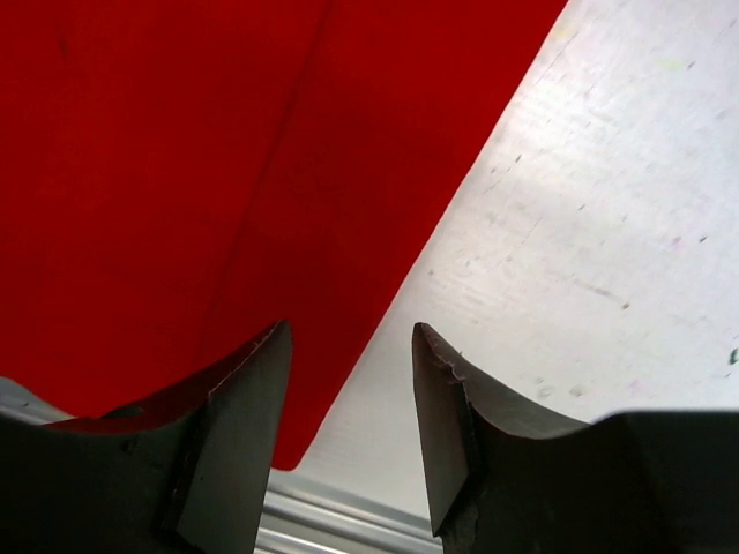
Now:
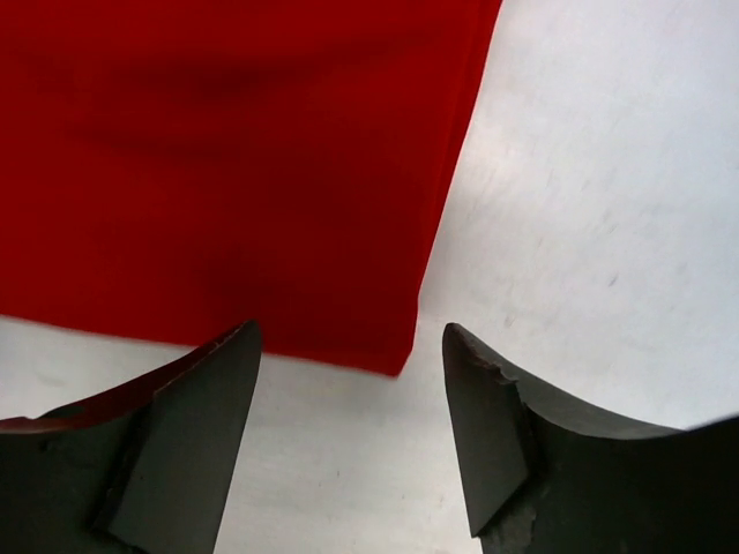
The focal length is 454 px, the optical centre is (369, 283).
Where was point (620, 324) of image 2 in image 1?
out of view
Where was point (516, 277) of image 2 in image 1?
out of view
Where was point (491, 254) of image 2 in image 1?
out of view
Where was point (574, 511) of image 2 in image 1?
on the gripper
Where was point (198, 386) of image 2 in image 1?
on the gripper
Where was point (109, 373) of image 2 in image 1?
out of view
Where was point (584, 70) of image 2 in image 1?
out of view
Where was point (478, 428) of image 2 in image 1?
on the gripper
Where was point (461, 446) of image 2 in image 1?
on the gripper
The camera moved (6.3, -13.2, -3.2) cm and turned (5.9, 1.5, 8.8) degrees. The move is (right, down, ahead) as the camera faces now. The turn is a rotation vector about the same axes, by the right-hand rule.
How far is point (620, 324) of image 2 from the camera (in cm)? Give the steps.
Same point in image 1: out of view, so can't triangulate
Depth ≈ 20.4 cm
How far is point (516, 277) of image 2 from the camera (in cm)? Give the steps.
Same point in image 1: out of view, so can't triangulate
Depth ≈ 19.5 cm
